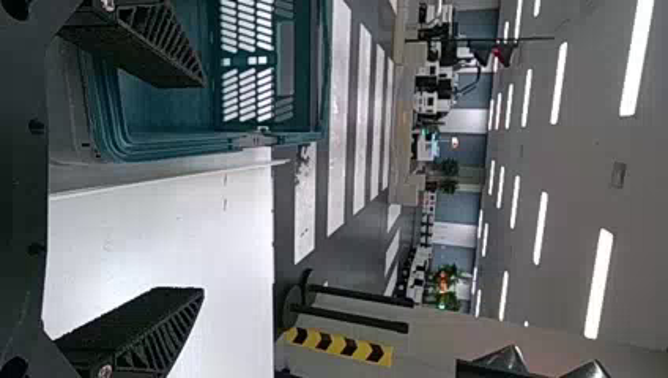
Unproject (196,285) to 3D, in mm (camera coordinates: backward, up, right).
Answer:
(-458, -133, -186)

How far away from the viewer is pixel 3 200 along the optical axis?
0.125 m

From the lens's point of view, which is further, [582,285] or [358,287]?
[358,287]

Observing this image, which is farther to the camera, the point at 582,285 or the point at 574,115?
the point at 574,115

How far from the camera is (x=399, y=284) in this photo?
9.261m

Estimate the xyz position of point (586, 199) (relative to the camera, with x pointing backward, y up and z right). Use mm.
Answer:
(-4033, -141, 3010)

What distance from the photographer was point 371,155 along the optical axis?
487.6 cm

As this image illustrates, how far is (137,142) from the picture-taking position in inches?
6.58

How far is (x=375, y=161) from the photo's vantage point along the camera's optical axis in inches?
205.88

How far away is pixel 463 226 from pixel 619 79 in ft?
36.071

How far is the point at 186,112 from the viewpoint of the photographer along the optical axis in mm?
413

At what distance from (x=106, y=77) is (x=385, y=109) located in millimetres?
5685

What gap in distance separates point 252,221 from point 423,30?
7149 mm

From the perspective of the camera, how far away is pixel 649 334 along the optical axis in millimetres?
2668

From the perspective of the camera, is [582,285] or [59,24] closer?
[59,24]

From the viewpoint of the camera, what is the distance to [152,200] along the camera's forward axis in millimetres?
378

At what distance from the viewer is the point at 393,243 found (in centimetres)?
794.7

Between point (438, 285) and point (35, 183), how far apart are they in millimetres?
10986

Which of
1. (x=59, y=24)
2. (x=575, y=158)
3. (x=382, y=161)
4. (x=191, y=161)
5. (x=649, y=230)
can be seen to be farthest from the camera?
(x=382, y=161)

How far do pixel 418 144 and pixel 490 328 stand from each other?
6689mm

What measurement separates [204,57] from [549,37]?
7.146 meters

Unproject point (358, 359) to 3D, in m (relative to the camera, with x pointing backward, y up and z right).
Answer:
(-2.346, -1.192, 0.167)

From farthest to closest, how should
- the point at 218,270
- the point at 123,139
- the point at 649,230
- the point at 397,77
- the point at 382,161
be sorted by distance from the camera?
the point at 397,77
the point at 382,161
the point at 649,230
the point at 218,270
the point at 123,139
